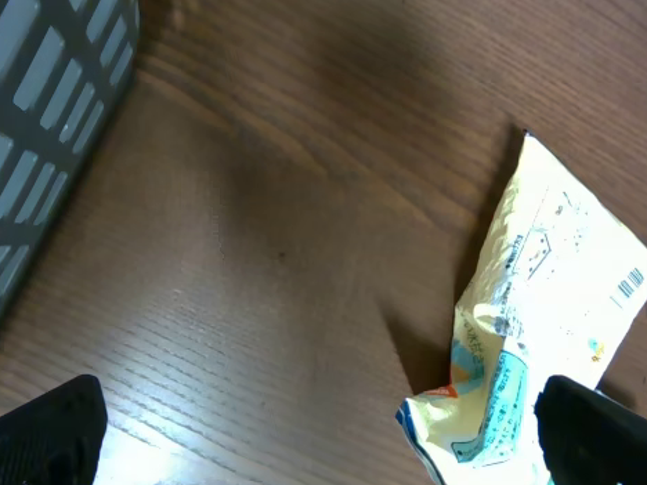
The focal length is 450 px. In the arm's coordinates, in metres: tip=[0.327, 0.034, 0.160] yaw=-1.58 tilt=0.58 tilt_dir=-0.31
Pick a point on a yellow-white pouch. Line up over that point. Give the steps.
Yellow-white pouch: pixel (567, 277)
Going straight down, the gripper lands at: (258, 327)
Offset right in the image: about 0.166 m
Offset up in the image: about 0.032 m
Image right, in the arm's axes = (cos(yaw), sin(yaw)) = (cos(-1.58), sin(-1.58)) = (-0.009, -1.000)
Image up, in the arm's axes = (-sin(yaw), cos(yaw)) = (1.000, -0.009)
Move = offset right * image right + offset up * image up = 0.166 * (-0.009, -1.000) + 0.032 * (1.000, -0.009) = (0.031, -0.166) m
New position = tip + move = (0.327, 0.034) + (0.031, -0.166) = (0.358, -0.132) m
Length of the move = sqrt(0.031^2 + (-0.166)^2) = 0.169 m
Already lined up (within 0.02 m)? 0.169 >= 0.02, so no
